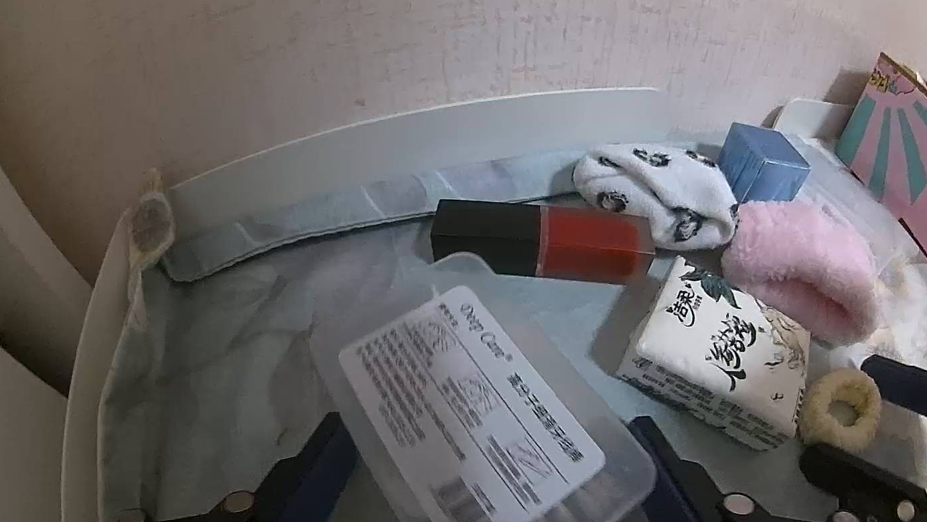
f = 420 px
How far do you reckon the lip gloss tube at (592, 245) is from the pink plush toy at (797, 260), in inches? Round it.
approximately 4 in

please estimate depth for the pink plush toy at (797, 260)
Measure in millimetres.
approximately 151 mm

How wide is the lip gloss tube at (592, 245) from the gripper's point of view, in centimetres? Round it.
approximately 3 cm

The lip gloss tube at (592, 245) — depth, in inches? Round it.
approximately 7 in

